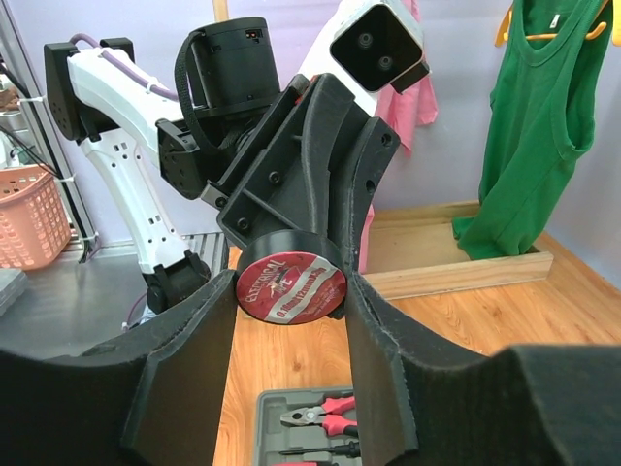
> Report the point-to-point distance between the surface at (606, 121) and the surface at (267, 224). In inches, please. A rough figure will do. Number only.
30
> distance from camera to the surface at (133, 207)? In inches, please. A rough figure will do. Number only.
20
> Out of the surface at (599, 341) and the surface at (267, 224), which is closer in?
surface at (267, 224)
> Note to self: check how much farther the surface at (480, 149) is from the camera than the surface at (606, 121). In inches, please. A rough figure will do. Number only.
7
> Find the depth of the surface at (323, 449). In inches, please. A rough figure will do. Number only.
17
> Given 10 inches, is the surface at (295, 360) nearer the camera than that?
Nope.
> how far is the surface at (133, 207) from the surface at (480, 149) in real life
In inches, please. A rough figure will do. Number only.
29
